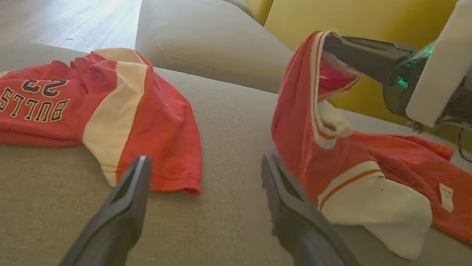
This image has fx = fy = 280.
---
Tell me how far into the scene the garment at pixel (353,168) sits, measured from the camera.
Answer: 28.0 cm
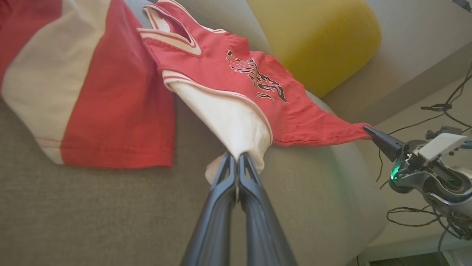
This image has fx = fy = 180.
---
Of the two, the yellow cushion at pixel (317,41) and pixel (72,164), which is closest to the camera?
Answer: Pixel (72,164)
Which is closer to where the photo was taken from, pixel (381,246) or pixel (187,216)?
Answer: Pixel (187,216)
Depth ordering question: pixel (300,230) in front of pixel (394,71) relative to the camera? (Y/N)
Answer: Y
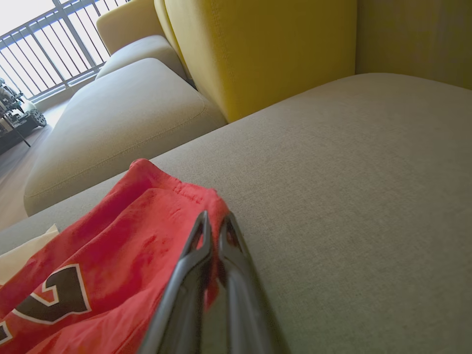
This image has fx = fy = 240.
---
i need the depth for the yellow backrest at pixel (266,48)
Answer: 51.5 cm
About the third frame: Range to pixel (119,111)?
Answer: 72.8 cm
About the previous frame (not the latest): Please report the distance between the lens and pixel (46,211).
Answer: 10.4 cm
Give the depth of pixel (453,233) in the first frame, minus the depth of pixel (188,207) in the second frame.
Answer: 18.6 cm
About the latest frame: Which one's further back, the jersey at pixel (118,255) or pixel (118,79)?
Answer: Pixel (118,79)
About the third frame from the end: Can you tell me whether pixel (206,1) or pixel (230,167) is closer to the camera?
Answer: Pixel (230,167)
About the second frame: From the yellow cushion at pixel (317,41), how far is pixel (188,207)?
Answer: 74.9 cm
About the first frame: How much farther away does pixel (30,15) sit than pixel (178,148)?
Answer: 115.5 cm
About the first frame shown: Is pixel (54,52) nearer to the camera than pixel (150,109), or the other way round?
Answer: Pixel (150,109)
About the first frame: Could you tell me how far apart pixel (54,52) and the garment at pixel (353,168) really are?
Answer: 45.2 cm
